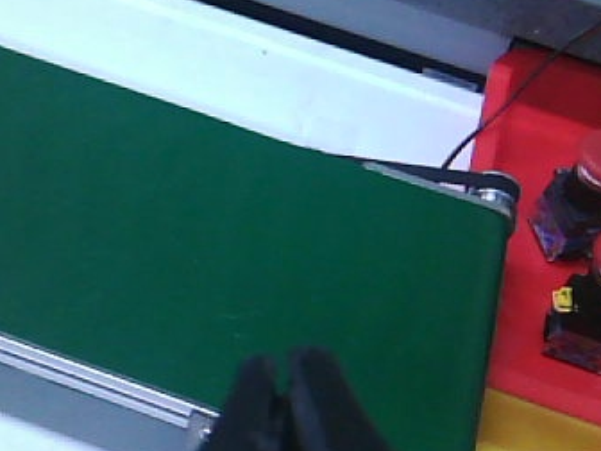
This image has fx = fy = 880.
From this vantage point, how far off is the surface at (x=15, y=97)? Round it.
17 in
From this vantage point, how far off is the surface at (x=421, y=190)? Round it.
17 in
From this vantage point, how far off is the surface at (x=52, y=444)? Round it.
16 in
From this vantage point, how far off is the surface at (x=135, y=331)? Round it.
14 in
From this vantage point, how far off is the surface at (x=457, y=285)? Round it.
16 in
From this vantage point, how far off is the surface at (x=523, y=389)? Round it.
17 in
